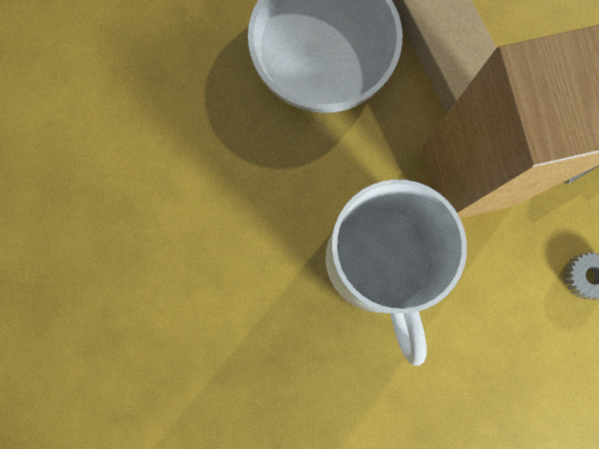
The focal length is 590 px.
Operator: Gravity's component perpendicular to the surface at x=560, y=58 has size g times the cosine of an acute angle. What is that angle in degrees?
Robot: Approx. 0°
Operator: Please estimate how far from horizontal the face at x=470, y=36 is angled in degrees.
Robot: Approx. 0°
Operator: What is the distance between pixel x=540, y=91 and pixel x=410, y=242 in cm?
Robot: Approx. 19.1 cm
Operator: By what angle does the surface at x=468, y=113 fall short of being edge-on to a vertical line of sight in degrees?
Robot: Approx. 0°
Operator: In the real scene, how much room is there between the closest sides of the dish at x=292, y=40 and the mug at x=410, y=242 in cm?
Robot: Approx. 7.6 cm
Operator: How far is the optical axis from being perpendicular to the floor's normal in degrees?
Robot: Approx. 82°
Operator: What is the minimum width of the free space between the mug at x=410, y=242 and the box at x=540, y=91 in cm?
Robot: Approx. 1.6 cm
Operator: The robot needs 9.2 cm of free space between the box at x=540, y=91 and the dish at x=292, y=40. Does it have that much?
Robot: No
